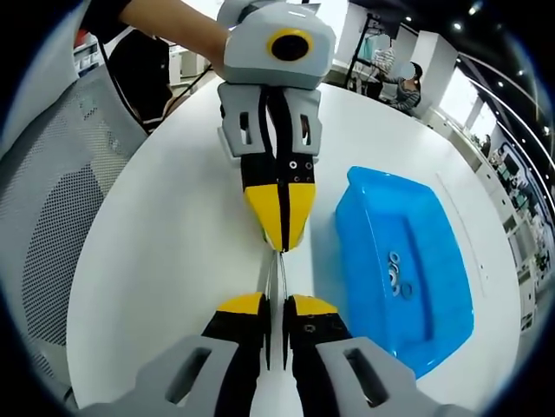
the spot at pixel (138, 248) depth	4.8in
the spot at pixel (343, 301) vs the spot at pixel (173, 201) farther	the spot at pixel (173, 201)
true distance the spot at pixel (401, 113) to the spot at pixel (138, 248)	35.8in
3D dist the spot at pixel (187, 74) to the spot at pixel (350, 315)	172.4in
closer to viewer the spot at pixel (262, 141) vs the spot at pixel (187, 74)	the spot at pixel (262, 141)
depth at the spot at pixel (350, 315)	4.6in
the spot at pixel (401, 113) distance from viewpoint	22.4in
